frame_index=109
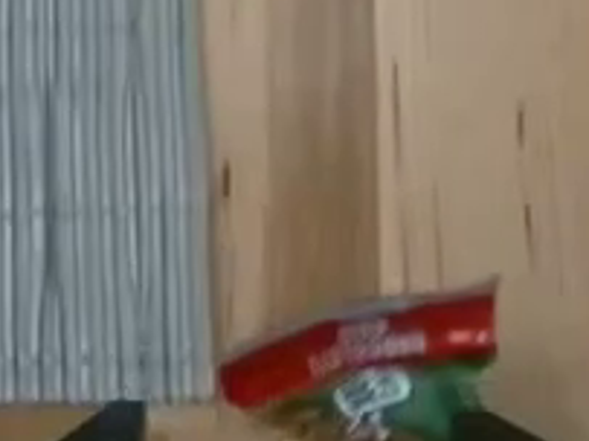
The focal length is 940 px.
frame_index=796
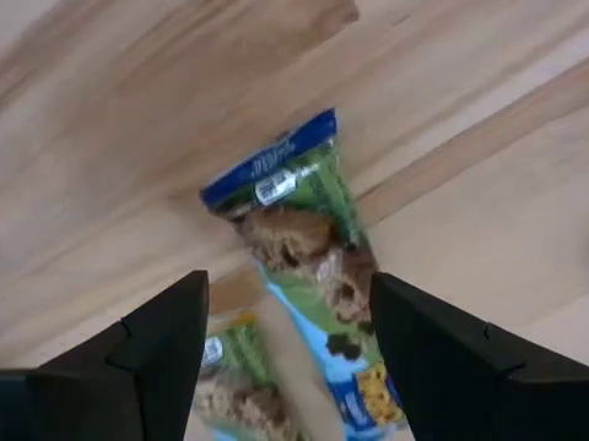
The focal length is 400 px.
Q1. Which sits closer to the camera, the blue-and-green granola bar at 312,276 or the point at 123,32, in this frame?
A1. The point at 123,32 sits closer.

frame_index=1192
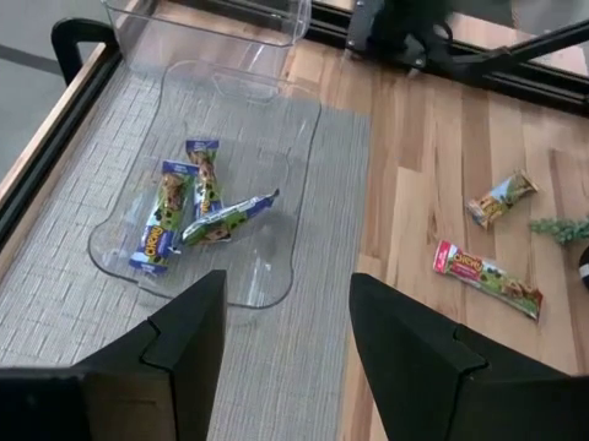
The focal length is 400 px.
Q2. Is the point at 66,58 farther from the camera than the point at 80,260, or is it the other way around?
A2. The point at 66,58, I'd say.

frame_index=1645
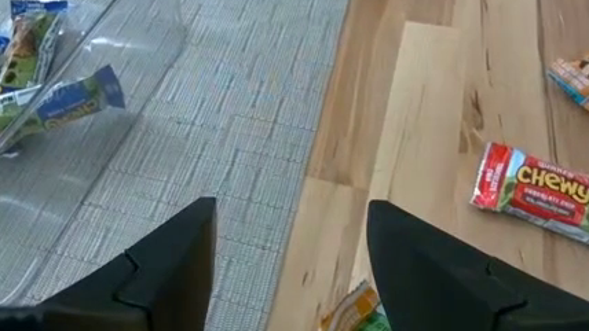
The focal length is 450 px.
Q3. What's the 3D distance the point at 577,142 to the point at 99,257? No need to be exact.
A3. Estimated: 279 millimeters.

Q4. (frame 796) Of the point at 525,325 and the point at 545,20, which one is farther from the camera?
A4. The point at 525,325 is the farther one.

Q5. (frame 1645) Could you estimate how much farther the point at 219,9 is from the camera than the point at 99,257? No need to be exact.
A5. It's 106 millimeters farther away.

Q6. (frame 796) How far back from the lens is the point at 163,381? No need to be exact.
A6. The depth is 68 millimeters.

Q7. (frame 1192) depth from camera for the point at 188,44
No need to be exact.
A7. The camera is 487 millimeters from the point at 188,44.

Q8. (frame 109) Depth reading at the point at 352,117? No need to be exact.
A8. The point at 352,117 sits about 161 millimeters away.

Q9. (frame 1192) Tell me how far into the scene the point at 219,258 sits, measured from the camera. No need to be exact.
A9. Close to 435 millimeters.

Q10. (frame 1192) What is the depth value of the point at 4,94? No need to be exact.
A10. Roughly 1449 millimeters from the viewpoint.

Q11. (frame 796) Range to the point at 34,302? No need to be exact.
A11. Its depth is about 136 millimeters.

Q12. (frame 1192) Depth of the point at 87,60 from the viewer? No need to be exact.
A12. The camera is 517 millimeters from the point at 87,60.

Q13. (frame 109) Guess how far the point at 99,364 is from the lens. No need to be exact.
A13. The depth is 152 millimeters.

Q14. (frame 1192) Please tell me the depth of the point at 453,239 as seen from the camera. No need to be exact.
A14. Maybe 516 millimeters.

